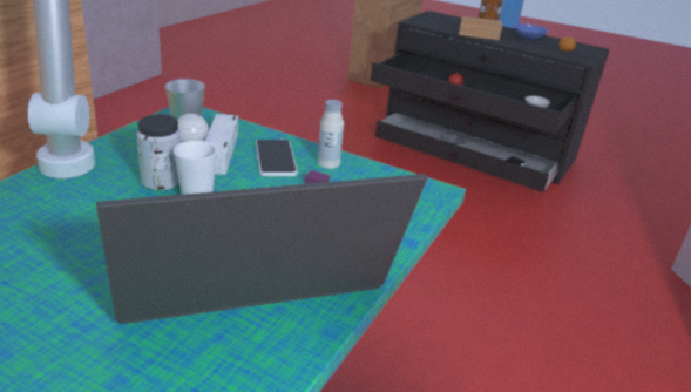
the cup at column 184, row 100 observed depth (cm)	118.9
depth reading for the jar at column 158, row 151 (cm)	99.5
the phone at column 276, row 157 vs the surface at column 208, row 163 farther	phone at column 276, row 157
the surface at column 146, row 267 camera range (cm)	68.3
